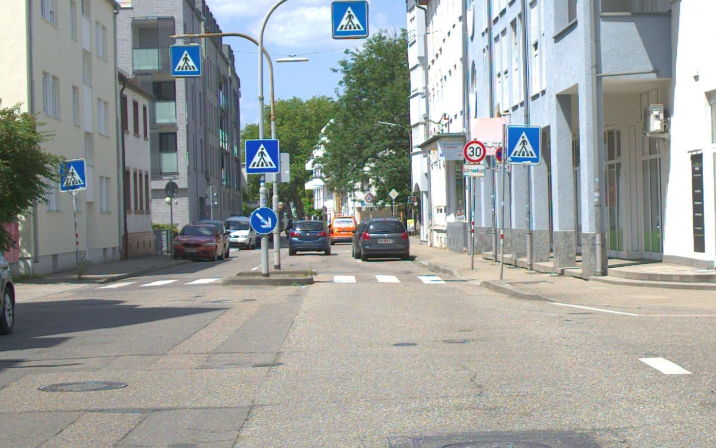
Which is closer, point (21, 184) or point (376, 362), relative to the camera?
point (376, 362)

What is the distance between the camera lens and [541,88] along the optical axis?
40966 mm

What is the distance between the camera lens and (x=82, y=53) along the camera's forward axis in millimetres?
52480

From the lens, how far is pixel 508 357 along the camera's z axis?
16.4m

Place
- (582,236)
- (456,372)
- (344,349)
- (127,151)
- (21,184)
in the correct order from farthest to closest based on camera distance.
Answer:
(127,151) → (21,184) → (582,236) → (344,349) → (456,372)

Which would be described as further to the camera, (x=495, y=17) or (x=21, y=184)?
(x=495, y=17)

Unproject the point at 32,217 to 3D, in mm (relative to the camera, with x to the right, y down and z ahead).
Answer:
(-8602, -174, 44142)

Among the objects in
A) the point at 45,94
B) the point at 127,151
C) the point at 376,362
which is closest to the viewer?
the point at 376,362

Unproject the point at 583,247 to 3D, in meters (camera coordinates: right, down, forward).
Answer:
(4.97, 0.51, 36.56)

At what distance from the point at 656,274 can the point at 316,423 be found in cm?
1916

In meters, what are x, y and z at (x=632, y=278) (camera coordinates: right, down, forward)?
(5.00, 0.99, 30.22)

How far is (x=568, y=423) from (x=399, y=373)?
150 inches

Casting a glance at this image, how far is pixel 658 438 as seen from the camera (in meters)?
10.6

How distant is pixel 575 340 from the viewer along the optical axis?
18016mm

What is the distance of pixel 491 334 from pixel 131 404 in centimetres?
695

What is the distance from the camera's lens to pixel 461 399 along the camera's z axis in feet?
42.9

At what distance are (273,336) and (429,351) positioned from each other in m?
3.37

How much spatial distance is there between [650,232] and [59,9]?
20.7m

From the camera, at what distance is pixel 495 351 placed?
16949mm

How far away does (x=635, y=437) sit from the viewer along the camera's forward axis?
10.8 m

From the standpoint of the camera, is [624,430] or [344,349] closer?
[624,430]

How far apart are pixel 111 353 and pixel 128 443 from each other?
6.82m

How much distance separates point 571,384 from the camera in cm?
1381
